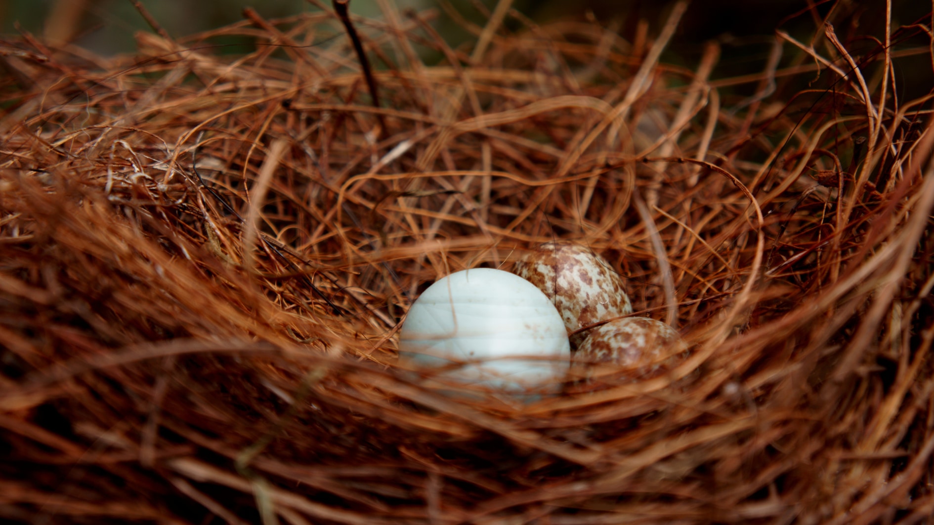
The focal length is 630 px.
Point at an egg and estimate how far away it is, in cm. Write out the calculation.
Position in the image: (487, 334)
Endpoints: (406, 318), (569, 348)
Apparent size = √((569 − 406)² + (348 − 318)²) = 166 px
Actual size ≈ 2.4 cm
Distance = focal length × actual size / apparent size = 630 × 2.4 / 166 = 9.1 cm
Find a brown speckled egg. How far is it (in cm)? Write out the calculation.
Position in the image: (575, 284)
Endpoints: (529, 252), (622, 315)
Apparent size = √((622 − 529)² + (315 − 252)²) = 112 px
Actual size ≈ 1.9 cm
Distance = focal length × actual size / apparent size = 630 × 1.9 / 112 = 10.7 cm
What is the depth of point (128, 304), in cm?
7.7
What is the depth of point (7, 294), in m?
0.075
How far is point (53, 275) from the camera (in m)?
0.076
